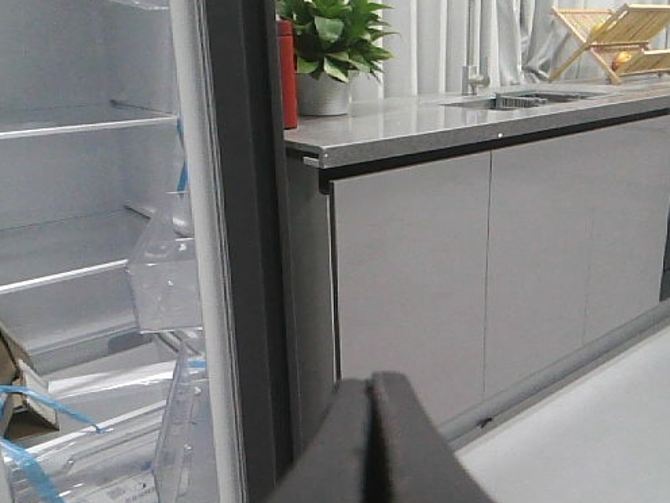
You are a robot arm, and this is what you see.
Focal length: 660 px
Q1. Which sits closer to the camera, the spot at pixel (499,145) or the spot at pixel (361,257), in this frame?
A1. the spot at pixel (361,257)

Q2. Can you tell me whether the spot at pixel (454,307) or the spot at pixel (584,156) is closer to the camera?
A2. the spot at pixel (454,307)

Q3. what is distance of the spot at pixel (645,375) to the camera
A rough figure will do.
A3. approx. 190 centimetres

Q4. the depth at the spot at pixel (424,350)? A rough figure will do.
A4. approx. 150 centimetres

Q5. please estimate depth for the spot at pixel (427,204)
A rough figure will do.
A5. approx. 147 centimetres

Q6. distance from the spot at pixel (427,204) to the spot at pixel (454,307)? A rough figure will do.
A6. approx. 27 centimetres

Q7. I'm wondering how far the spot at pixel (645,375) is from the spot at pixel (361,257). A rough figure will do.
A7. approx. 107 centimetres

